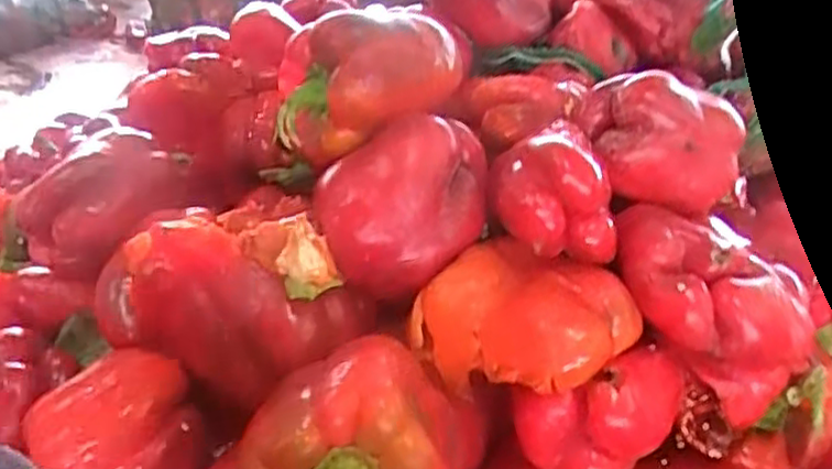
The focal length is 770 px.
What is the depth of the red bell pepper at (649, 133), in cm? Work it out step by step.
Edge pixels: (573, 120), (743, 120)
True size ≈ 11.4 cm
Size in pixels = 743 − 573 = 170 px
Depth = focal length × true size ÷ size in pixels = 770 × 11.4 ÷ 170 = 51.6 cm
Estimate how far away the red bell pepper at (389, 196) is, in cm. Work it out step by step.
Edge pixels: (332, 258), (485, 151)
True size ≈ 12.0 cm
Size in pixels = √((485 − 332)² + (258 − 151)²) = 187 px
Depth = focal length × true size ÷ size in pixels = 770 × 12.0 ÷ 187 = 49.4 cm
